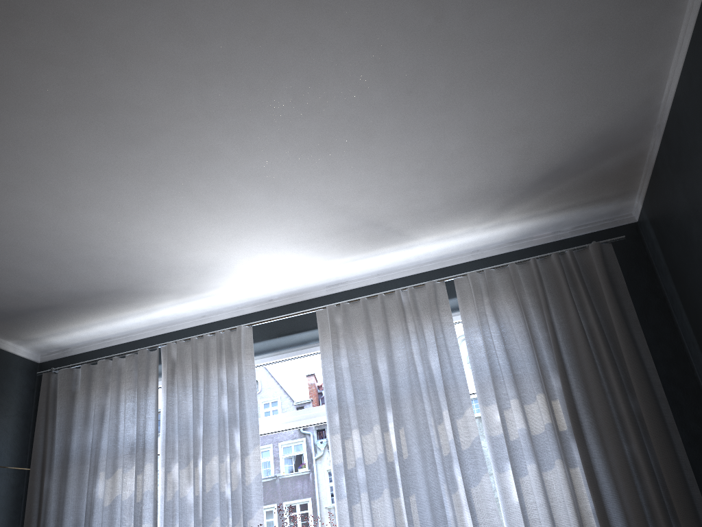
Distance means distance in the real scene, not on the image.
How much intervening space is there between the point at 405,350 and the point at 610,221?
59.3 inches

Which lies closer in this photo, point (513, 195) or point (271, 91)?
point (271, 91)

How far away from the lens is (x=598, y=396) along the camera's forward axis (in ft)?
10.5

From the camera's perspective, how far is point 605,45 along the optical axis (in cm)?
245

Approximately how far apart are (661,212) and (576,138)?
2.29 ft

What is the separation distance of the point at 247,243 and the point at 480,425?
70.2 inches

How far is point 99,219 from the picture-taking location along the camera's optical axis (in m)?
3.09

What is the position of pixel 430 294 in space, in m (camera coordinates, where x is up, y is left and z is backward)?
(-0.13, -0.48, -3.67)

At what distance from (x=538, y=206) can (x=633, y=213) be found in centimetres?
66

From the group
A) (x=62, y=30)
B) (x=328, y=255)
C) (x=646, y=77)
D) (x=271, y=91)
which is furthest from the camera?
(x=328, y=255)

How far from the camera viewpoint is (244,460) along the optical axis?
3579 millimetres

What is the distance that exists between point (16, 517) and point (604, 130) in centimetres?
429

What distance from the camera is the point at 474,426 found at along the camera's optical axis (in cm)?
334

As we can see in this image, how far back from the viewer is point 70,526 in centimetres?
374

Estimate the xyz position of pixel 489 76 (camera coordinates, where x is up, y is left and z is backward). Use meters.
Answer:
(0.82, -0.57, -2.53)

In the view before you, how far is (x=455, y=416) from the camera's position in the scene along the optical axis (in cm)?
334

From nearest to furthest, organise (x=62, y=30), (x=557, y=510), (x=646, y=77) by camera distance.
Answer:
(x=62, y=30), (x=646, y=77), (x=557, y=510)

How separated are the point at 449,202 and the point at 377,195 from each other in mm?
432

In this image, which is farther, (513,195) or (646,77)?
(513,195)

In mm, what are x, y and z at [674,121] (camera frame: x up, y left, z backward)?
(694, -1476, -2775)

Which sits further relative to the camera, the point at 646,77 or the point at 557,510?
the point at 557,510

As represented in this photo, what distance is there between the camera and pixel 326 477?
12.6 feet

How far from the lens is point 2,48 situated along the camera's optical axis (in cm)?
211
